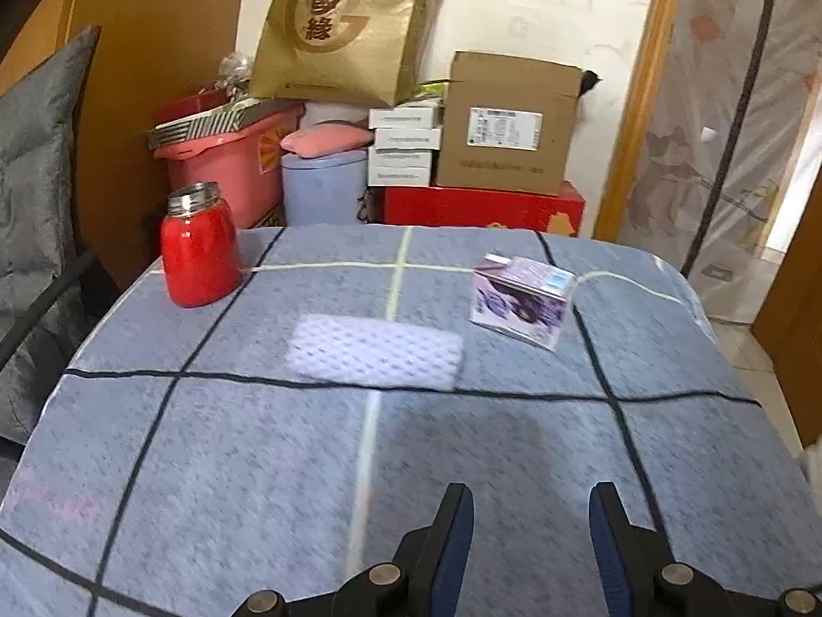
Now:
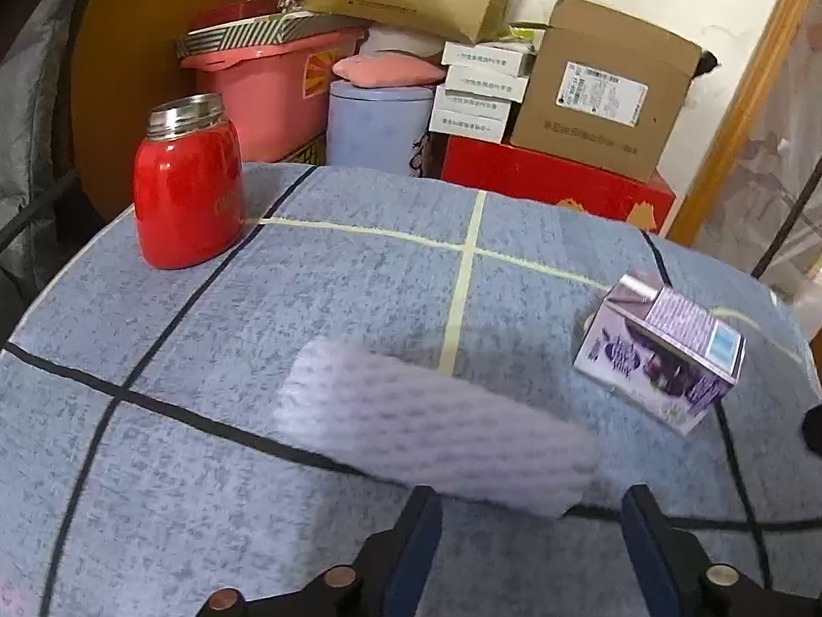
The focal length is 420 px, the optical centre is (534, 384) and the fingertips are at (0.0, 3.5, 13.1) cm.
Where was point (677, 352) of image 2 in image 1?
[523, 289]
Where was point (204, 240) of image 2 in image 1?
[217, 284]
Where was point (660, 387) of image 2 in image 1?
[524, 319]
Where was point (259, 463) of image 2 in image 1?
[278, 392]
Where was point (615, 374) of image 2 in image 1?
[497, 319]
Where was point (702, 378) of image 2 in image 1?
[543, 302]
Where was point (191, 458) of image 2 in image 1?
[234, 396]
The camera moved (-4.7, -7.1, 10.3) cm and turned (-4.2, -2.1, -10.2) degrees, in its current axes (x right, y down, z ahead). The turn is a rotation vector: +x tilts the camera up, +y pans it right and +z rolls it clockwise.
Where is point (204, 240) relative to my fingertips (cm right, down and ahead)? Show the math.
Match in image 1: (217, 284)
Lens distortion: too large to triangulate
Depth ≈ 18.7 cm
Right of the camera ≈ -20.3 cm
Down from the camera ≈ -8.9 cm
From the fingertips = (right, down, depth) - fingertips = (-20.3, -8.9, 18.7) - (0.0, 3.5, 13.1) = (-20.3, -12.4, 5.6) cm
If I closed now, would that point be between the fingertips? no
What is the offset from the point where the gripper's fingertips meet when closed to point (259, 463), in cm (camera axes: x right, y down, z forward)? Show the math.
Match in image 1: (278, 392)
Lens distortion: too large to triangulate
Depth ≈ 13.4 cm
Right of the camera ≈ -10.6 cm
Down from the camera ≈ 3.0 cm
From the fingertips = (right, down, depth) - fingertips = (-10.6, 3.0, 13.4) - (0.0, 3.5, 13.1) = (-10.6, -0.5, 0.3) cm
If I closed now, would that point be between the fingertips? no
